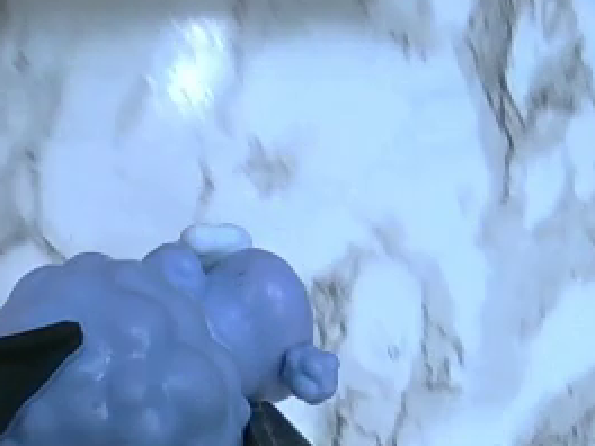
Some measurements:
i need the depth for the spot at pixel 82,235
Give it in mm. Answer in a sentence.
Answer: The camera is separated from the spot at pixel 82,235 by 233 mm.
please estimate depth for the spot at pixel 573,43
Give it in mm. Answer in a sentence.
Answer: The distance from the camera to the spot at pixel 573,43 is 299 mm.
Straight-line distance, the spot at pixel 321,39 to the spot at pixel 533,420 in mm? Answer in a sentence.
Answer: The spot at pixel 321,39 and the spot at pixel 533,420 sit about 142 mm from each other.
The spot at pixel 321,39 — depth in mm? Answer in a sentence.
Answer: The spot at pixel 321,39 has a depth from the camera of 261 mm.
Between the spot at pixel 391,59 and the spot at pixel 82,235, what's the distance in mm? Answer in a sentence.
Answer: As the crow flies, the spot at pixel 391,59 to the spot at pixel 82,235 is 105 mm.
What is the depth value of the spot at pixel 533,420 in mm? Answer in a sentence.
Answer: From the viewpoint of this photo, the spot at pixel 533,420 is 300 mm away.
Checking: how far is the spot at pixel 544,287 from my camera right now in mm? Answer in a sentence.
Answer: Seen from the camera, the spot at pixel 544,287 lies at a depth of 299 mm.
